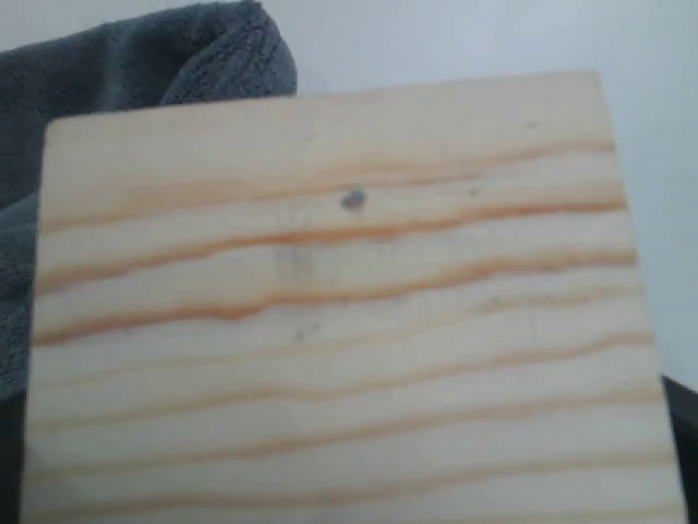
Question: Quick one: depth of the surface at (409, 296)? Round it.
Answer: 7 cm

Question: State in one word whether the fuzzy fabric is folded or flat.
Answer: Folded

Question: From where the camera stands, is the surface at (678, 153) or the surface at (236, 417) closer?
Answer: the surface at (236, 417)

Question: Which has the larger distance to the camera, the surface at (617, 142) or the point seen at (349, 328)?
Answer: the surface at (617, 142)

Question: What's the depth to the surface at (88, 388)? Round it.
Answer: 7 cm

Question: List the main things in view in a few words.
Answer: Wooden block, grey cloth, white surface

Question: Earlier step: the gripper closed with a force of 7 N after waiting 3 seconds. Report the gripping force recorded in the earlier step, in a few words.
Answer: 7 N

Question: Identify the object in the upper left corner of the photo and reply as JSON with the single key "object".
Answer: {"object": "dark grey cloth"}

